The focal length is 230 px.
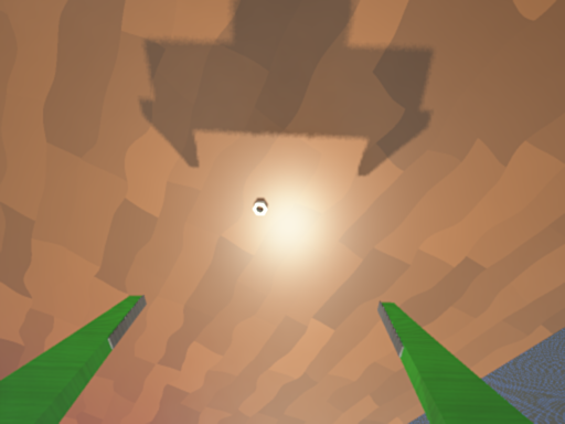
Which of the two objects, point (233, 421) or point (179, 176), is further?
point (233, 421)

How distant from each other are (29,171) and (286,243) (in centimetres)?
21.1

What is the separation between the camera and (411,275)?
19.9cm

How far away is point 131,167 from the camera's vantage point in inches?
6.82

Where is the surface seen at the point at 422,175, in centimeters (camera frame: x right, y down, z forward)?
(10.0, -2.6, 16.3)

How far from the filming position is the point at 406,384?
0.259 m

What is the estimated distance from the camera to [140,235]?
0.648 feet

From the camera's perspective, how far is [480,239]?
0.594ft

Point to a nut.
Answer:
(258,211)

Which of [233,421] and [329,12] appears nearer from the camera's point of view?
[329,12]

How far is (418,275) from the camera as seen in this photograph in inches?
7.81

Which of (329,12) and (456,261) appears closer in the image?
(329,12)

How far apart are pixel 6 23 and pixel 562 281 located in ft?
1.457

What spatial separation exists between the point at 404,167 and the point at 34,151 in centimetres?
27.4

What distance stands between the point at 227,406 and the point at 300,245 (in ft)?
0.860

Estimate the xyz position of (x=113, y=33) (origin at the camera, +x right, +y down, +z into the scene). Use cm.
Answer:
(-10.3, -10.9, 14.0)

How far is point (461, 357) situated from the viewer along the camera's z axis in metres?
0.236

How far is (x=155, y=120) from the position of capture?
159 mm
